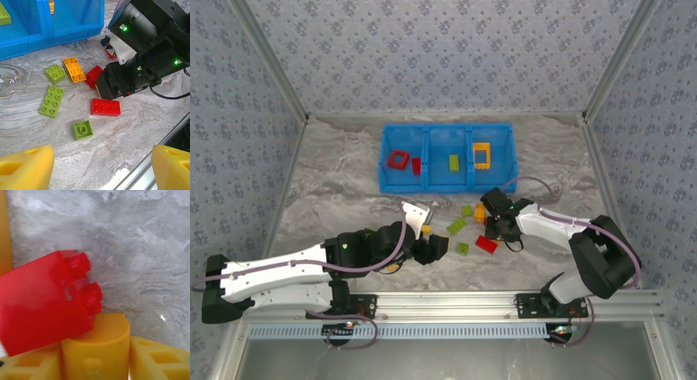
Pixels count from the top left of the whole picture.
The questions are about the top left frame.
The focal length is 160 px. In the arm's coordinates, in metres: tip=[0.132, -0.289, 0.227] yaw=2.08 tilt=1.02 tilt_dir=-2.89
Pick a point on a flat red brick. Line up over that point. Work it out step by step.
Flat red brick: pixel (105, 106)
Spot straight below the gripper: (55, 173)
Error right in the image ≈ 0.083 m
Error up in the image ≈ 0.129 m
Image right, in the arm's axes = (cos(yaw), sin(yaw)) = (cos(2.08), sin(2.08)) = (-0.487, 0.873)
Image up, in the arm's axes = (-sin(yaw), cos(yaw)) = (-0.873, -0.487)
Move = error right * image right + error up * image up = 0.083 * (-0.487, 0.873) + 0.129 * (-0.873, -0.487) = (-0.153, 0.010) m
New position = tip + move = (0.132, -0.289) + (-0.153, 0.010) = (-0.021, -0.279) m
Length of the move = sqrt((-0.153)^2 + 0.010^2) = 0.153 m
Lined up before moving (within 0.02 m)? 0.153 >= 0.02, so no
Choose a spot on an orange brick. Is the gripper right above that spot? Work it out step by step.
Orange brick: pixel (74, 69)
Spot straight below the gripper: (55, 173)
Error right in the image ≈ 0.007 m
Error up in the image ≈ 0.207 m
Image right, in the arm's axes = (cos(yaw), sin(yaw)) = (cos(2.08), sin(2.08)) = (-0.487, 0.873)
Image up, in the arm's axes = (-sin(yaw), cos(yaw)) = (-0.873, -0.487)
Move = error right * image right + error up * image up = 0.007 * (-0.487, 0.873) + 0.207 * (-0.873, -0.487) = (-0.184, -0.095) m
New position = tip + move = (0.132, -0.289) + (-0.184, -0.095) = (-0.052, -0.384) m
Length of the move = sqrt((-0.184)^2 + (-0.095)^2) = 0.207 m
Lined up (within 0.02 m)? 0.207 >= 0.02, so no
